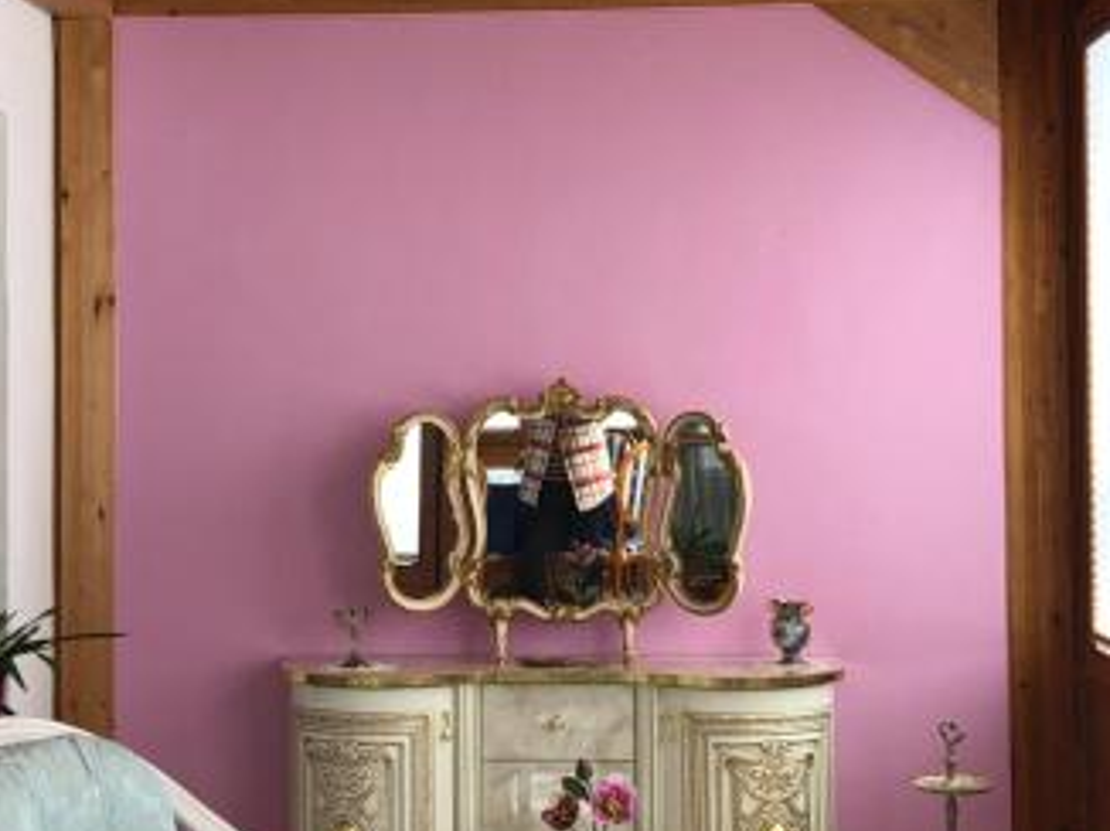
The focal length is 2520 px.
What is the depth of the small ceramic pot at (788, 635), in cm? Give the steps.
Edge pixels: (791, 598), (789, 665)
Physical size: about 15.6 cm
Size in pixels = sqrt((791 - 789)^2 + (665 - 598)^2) = 67 px
Depth = focal length * physical size / size in pixels = 2520 * 15.6 / 67 = 586.7 cm
